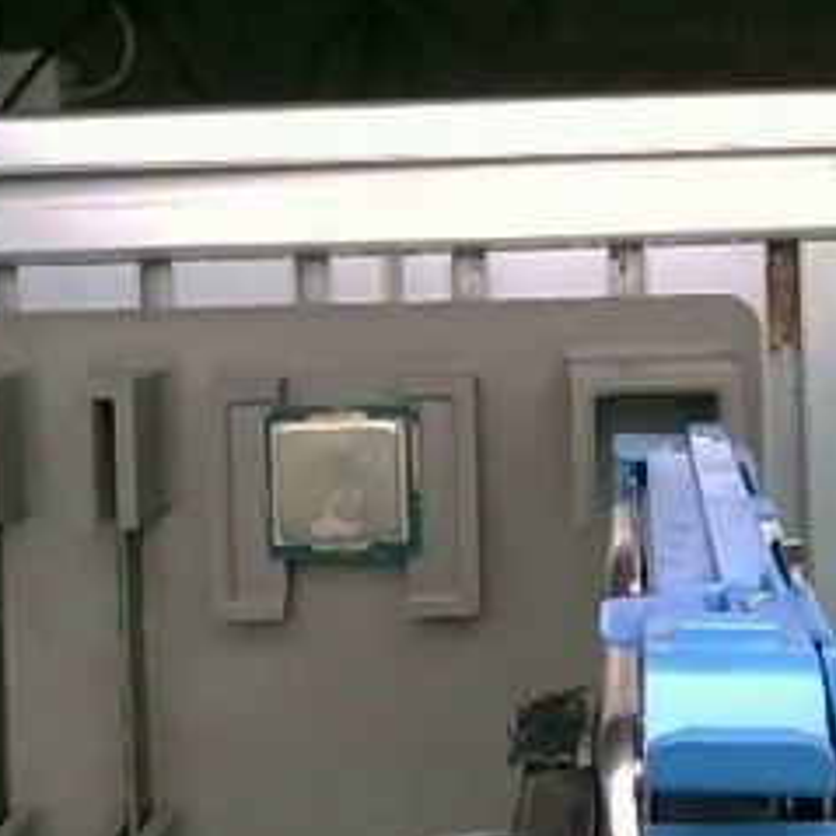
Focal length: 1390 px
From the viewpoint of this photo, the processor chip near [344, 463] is 13.0 inches away.
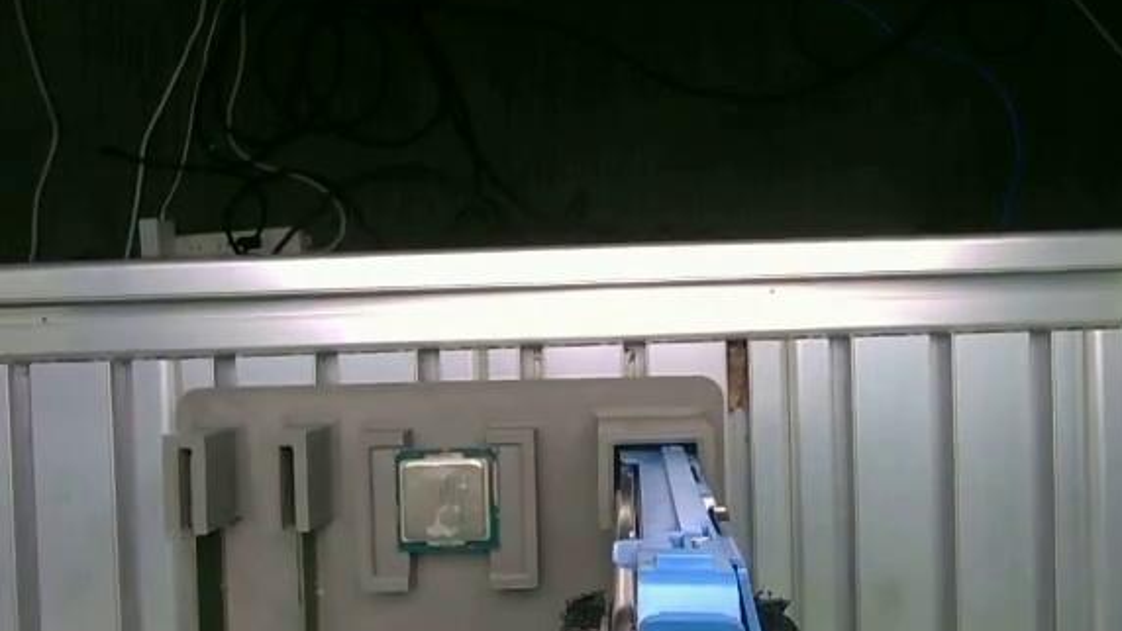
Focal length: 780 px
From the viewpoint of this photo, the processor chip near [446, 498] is 11.0 inches away.
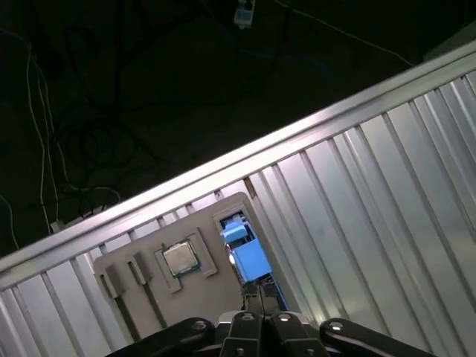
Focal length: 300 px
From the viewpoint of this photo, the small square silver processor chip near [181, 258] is 13.7 inches away.
